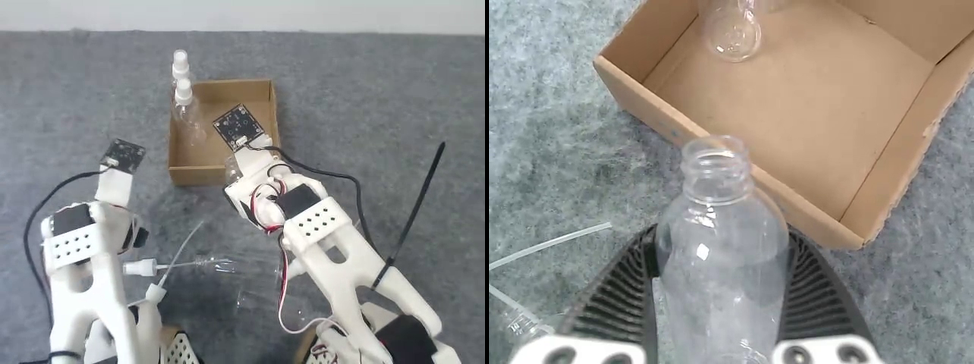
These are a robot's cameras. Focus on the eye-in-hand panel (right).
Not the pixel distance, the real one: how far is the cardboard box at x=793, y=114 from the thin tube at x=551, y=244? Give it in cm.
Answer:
16.9
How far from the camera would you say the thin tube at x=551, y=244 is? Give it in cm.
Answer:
19.9
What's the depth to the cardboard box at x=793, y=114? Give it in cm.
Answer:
22.7
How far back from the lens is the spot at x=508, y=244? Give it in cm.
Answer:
19.8
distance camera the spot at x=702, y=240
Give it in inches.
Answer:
4.6
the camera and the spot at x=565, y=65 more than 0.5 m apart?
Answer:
No
